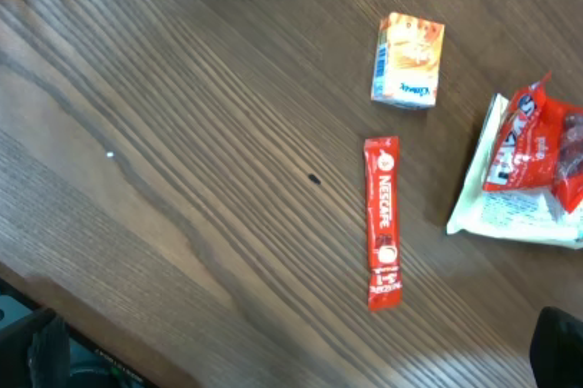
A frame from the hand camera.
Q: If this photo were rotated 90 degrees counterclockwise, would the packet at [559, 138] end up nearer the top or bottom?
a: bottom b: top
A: b
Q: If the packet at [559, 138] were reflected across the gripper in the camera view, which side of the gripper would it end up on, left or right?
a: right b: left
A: b
